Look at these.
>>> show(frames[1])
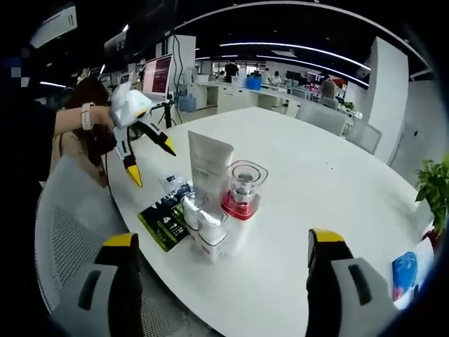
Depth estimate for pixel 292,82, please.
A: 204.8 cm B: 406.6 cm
B
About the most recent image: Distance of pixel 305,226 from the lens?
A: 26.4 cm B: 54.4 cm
A
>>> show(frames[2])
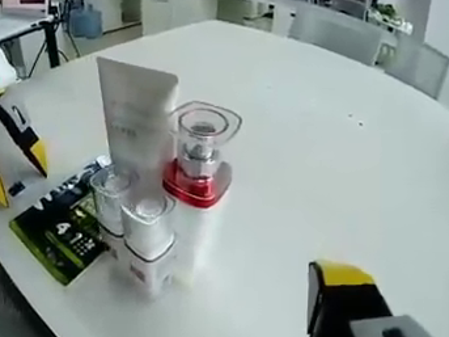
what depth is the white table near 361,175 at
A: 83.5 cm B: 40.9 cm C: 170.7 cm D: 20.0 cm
B
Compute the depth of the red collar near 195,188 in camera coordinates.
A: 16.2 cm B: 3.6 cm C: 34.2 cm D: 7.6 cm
A
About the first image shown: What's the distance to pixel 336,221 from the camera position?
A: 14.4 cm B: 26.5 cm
B
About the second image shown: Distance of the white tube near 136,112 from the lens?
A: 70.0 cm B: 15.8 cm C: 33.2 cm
B
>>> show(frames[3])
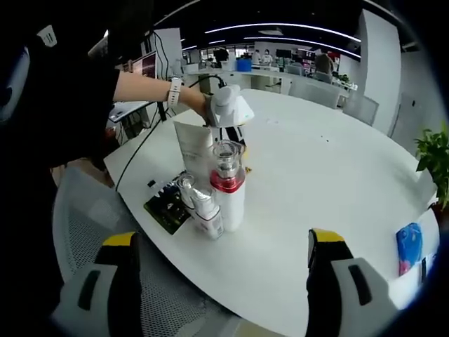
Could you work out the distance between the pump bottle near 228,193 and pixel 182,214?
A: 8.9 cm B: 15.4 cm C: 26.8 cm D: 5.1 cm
B
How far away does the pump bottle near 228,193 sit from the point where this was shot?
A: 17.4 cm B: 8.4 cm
A
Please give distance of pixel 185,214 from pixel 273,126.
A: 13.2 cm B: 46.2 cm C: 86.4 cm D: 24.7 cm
B
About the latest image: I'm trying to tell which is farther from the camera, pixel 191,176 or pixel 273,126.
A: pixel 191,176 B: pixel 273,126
B
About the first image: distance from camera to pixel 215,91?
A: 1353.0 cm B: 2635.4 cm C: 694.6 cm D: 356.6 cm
D
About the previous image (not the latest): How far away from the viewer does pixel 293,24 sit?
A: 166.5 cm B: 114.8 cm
B
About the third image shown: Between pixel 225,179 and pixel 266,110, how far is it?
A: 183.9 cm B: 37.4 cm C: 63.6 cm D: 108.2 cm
C
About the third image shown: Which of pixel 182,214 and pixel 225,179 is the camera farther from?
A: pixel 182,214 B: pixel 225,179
A
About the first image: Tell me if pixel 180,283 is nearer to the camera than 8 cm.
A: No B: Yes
A
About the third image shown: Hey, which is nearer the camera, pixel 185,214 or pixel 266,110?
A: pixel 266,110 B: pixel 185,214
B
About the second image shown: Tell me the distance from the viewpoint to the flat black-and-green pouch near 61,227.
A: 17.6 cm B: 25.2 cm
B
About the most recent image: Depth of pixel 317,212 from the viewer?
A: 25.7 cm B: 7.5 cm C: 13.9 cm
A
